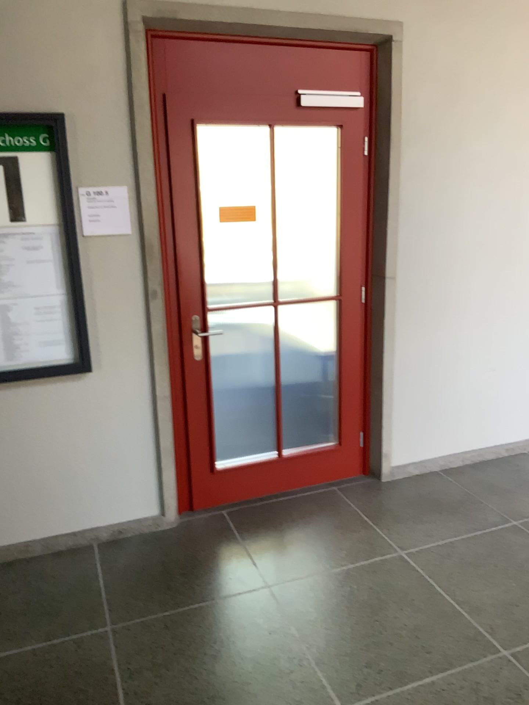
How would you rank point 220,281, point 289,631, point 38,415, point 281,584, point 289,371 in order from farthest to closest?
1. point 289,371
2. point 220,281
3. point 38,415
4. point 281,584
5. point 289,631

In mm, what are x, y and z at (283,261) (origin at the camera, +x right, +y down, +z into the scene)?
(105, -429, 3041)

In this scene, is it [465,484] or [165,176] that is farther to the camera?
[465,484]

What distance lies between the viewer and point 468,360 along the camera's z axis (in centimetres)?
357

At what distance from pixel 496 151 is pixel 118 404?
8.13 ft

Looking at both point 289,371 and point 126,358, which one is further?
point 289,371

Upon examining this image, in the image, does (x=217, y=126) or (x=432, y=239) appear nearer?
(x=217, y=126)

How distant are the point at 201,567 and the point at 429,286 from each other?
195 centimetres

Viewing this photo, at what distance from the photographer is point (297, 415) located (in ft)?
10.9

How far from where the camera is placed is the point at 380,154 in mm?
3092

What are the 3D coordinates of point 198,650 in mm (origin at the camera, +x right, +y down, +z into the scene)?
(-244, 1145, 2213)

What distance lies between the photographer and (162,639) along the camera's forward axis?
2.27 metres

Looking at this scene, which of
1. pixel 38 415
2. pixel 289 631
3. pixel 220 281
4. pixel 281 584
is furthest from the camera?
pixel 220 281

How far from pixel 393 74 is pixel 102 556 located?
2.77 meters

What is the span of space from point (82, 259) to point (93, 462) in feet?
3.26

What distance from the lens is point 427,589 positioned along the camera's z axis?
2508 millimetres

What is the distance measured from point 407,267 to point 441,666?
198cm

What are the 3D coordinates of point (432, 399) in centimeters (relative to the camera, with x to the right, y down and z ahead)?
(102, 33, 354)

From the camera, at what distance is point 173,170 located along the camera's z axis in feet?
9.00

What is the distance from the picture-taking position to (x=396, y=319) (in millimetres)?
3324

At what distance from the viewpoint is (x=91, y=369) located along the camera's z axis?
278 centimetres

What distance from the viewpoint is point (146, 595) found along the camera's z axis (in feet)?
8.25

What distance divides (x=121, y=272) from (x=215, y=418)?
92 centimetres
